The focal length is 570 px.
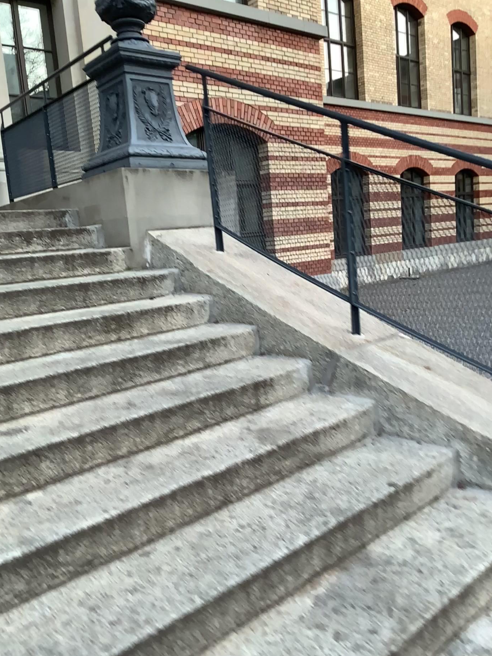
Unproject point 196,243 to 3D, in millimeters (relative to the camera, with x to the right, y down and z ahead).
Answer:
(-293, -497, 3342)

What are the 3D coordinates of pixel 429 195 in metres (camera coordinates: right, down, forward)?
(0.76, -0.55, 2.36)

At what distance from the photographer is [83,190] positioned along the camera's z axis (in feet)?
12.1

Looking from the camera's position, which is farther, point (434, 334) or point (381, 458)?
point (434, 334)

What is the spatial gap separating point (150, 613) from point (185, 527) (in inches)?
14.9

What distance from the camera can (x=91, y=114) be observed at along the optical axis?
4398 mm

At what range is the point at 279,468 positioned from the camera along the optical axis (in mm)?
2011

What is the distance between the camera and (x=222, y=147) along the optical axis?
3.19 m

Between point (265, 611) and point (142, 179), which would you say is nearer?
point (265, 611)

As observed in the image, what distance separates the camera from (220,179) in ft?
10.7

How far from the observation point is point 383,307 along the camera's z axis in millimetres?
2594

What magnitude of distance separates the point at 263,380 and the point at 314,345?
1.08 feet

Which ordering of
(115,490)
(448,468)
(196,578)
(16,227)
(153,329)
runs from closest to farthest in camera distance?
(196,578) < (115,490) < (448,468) < (153,329) < (16,227)

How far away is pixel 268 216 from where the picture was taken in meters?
3.01

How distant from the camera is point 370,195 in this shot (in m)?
2.53

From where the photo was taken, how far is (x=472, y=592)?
1656 millimetres

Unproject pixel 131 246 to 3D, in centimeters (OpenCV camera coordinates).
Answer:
(-68, -48, 337)

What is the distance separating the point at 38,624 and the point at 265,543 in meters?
0.62

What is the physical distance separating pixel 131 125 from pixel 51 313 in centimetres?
152

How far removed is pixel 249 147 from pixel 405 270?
3.76 feet

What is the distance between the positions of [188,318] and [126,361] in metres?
0.49

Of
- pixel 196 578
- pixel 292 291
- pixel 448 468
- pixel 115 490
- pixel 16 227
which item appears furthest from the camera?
pixel 16 227

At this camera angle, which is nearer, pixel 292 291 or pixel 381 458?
pixel 381 458
